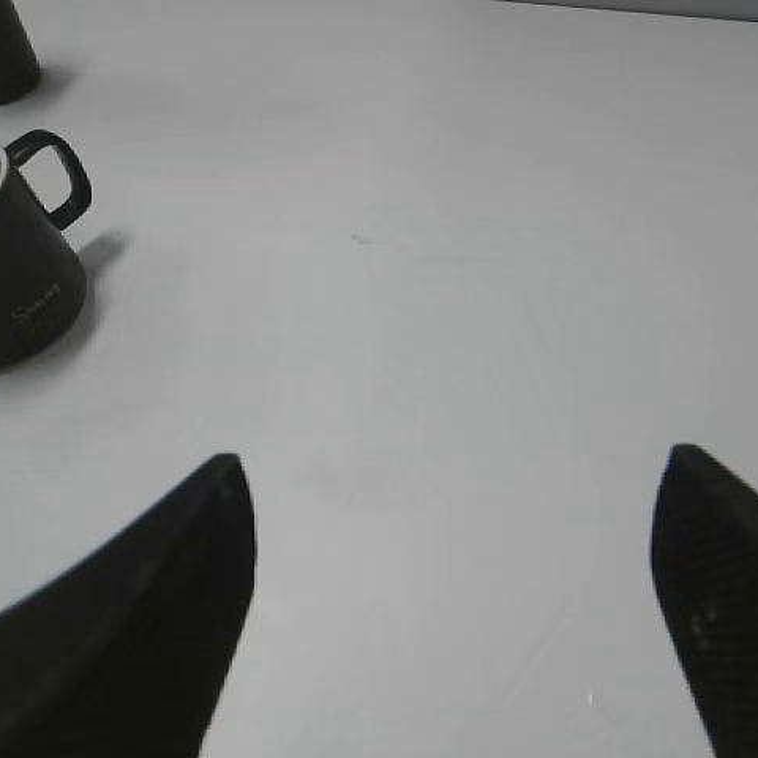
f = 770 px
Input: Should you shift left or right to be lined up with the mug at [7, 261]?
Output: Left
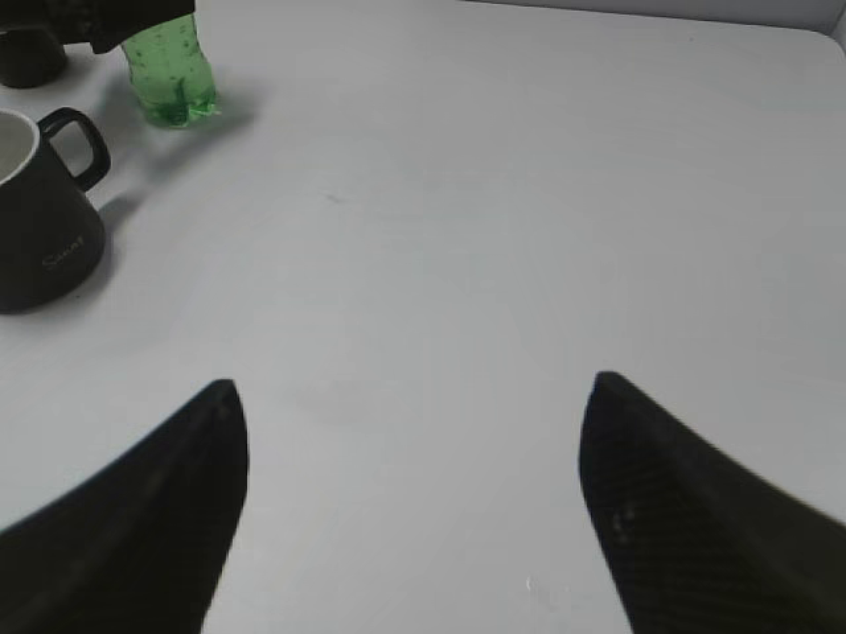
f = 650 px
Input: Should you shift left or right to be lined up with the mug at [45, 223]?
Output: Left
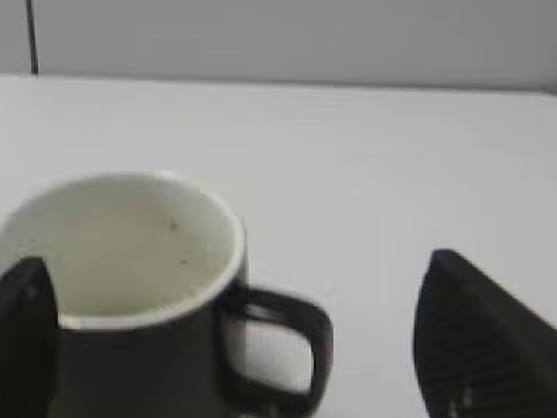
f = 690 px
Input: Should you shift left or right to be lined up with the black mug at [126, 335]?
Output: Left
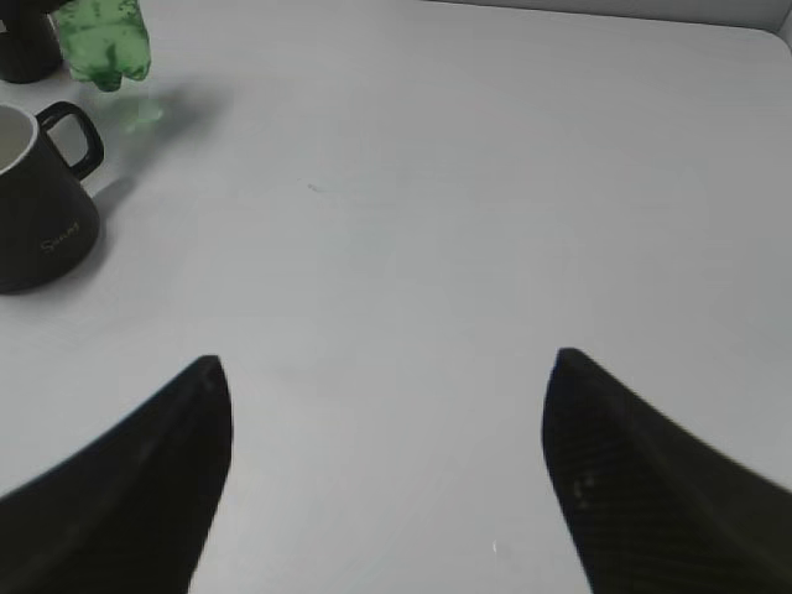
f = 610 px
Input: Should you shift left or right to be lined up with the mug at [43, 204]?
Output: Left
